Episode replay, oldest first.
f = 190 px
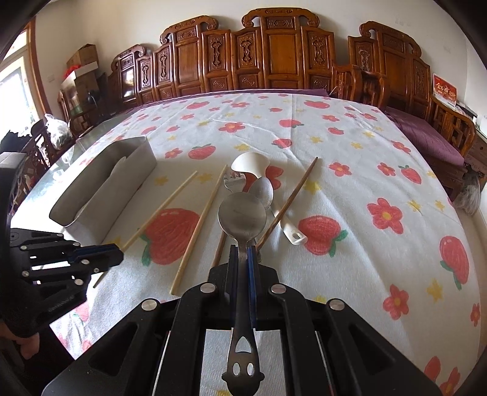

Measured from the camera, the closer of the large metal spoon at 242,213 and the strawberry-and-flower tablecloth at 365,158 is the large metal spoon.
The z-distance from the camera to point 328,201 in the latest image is 20.8 cm.
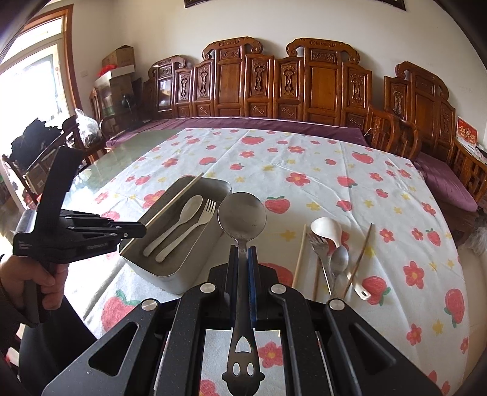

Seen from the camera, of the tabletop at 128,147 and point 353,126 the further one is point 353,126.
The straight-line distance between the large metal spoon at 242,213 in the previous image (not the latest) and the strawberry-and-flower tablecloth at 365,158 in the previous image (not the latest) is 25.1 cm.
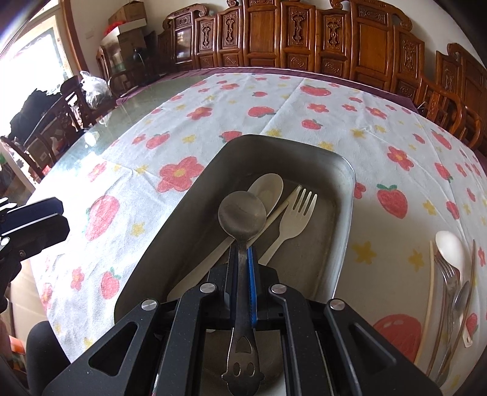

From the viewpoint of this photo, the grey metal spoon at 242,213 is 15.0 cm away.
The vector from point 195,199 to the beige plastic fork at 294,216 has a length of 8.9 cm.
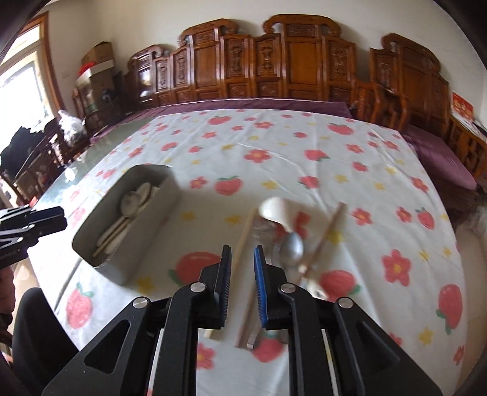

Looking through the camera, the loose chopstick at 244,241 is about 24.7 cm away.
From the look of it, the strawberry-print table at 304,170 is 33.6 cm from the camera.
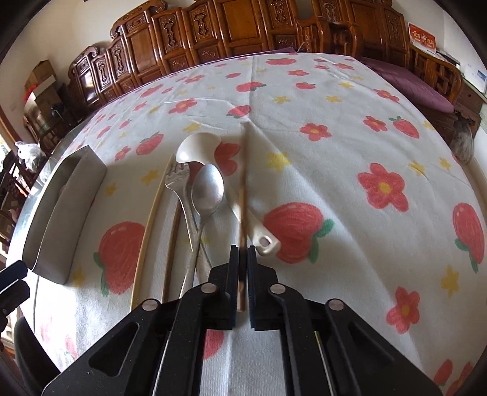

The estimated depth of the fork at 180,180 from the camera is 16.6 cm.
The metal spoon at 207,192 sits 15.4 cm from the camera.
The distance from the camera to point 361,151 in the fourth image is 37.0 cm.
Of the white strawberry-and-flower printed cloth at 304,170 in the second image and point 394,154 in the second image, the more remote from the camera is point 394,154 in the second image.
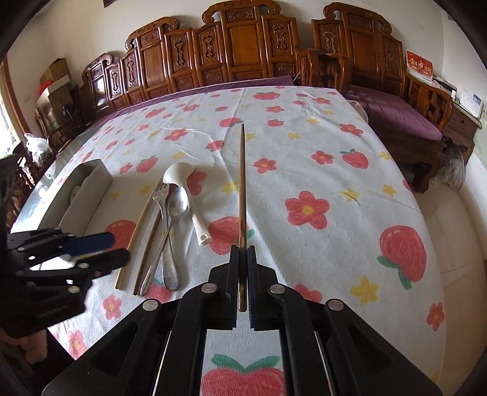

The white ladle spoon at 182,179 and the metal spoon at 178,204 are 4.0 cm apart.
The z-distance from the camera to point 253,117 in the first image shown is 41.2 cm.
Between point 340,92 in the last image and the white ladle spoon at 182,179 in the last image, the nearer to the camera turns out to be the white ladle spoon at 182,179 in the last image.
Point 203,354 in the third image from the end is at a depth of 14.9 cm.
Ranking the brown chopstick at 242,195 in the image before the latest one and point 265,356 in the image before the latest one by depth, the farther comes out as the brown chopstick at 242,195 in the image before the latest one.
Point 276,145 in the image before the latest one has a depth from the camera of 18.8 cm.
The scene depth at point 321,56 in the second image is 88.7 cm.
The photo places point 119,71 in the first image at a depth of 119.8 cm.
